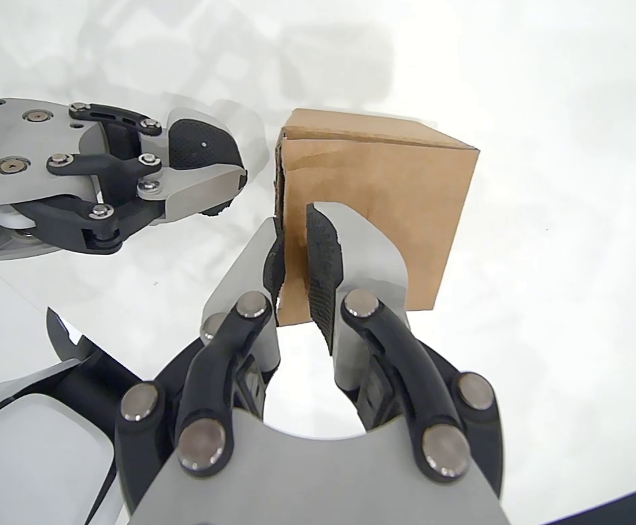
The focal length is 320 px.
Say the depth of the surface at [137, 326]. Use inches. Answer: It's roughly 12.7 in from the lens.
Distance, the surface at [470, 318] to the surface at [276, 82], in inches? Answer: approx 8.8 in
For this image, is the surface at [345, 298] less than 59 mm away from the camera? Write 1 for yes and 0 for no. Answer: 0
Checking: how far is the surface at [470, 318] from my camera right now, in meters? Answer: Maybe 0.252 m.
